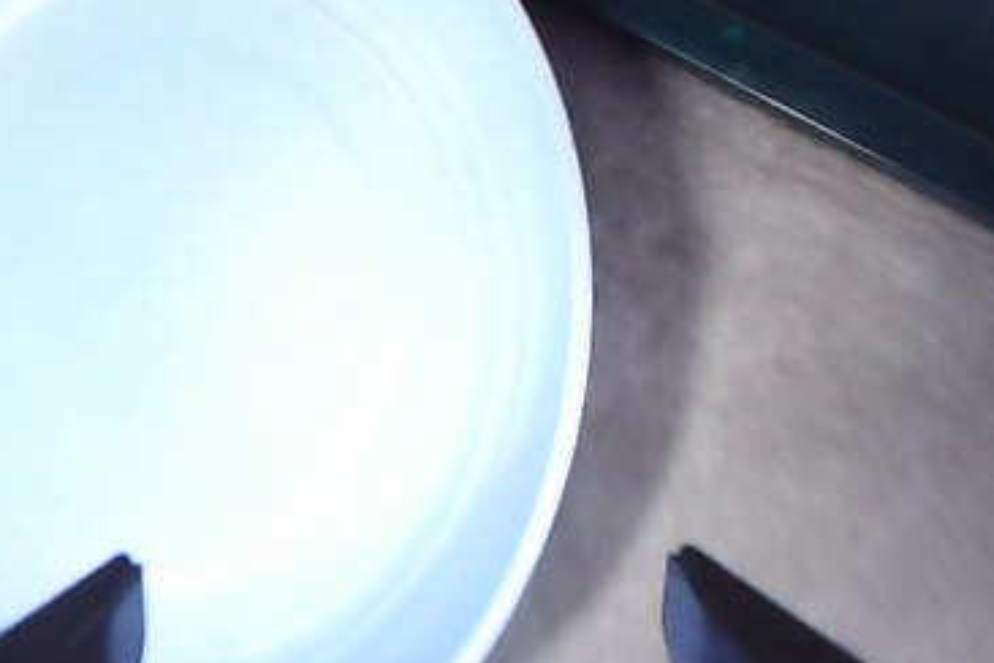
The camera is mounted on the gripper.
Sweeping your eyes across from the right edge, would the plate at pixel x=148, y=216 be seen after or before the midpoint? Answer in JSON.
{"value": "after"}
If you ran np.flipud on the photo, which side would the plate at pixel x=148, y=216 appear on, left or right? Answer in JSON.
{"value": "left"}
